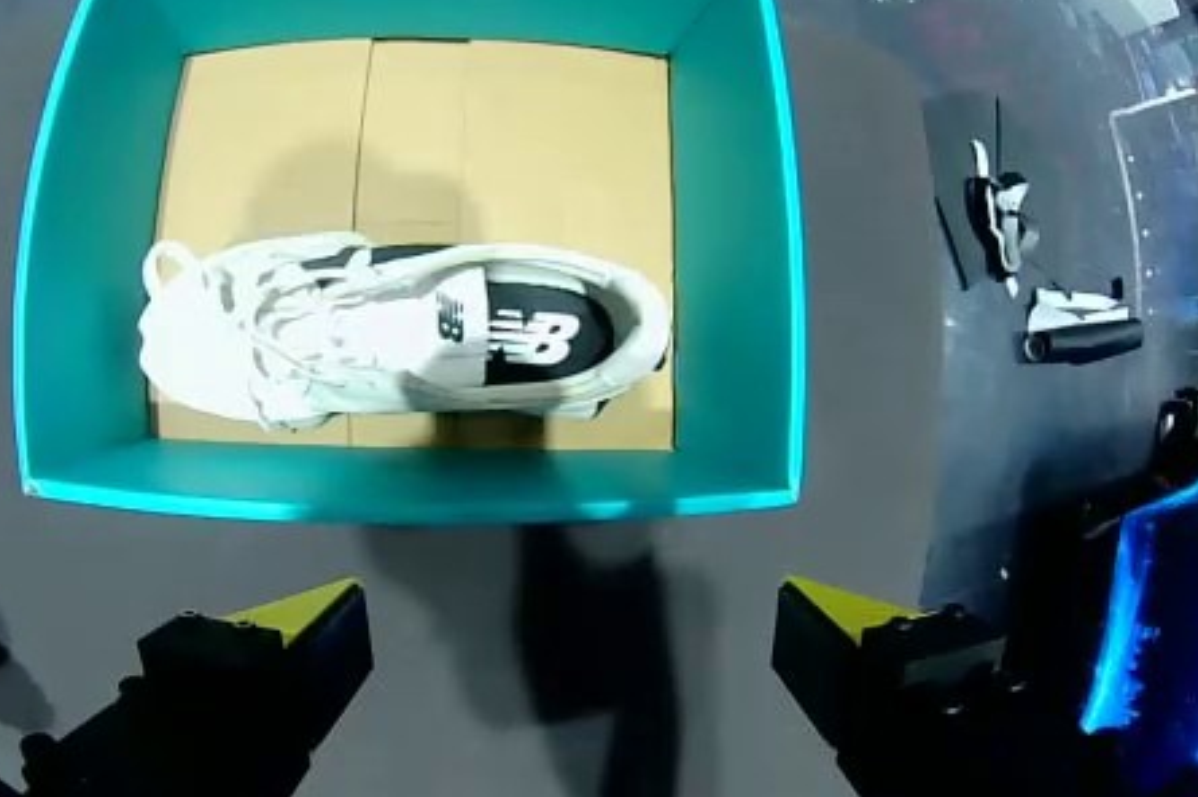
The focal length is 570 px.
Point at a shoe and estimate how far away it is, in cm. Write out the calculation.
Position in the image: (294, 332)
Edges: (405, 249), (405, 410)
Size in pixels = 410 - 249 = 161 px
Physical size ~ 7.3 cm
Distance from the camera = focal length * physical size / size in pixels = 570 * 7.3 / 161 = 25.8 cm
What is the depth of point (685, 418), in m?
0.362
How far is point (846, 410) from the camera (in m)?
0.415
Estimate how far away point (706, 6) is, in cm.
29.5
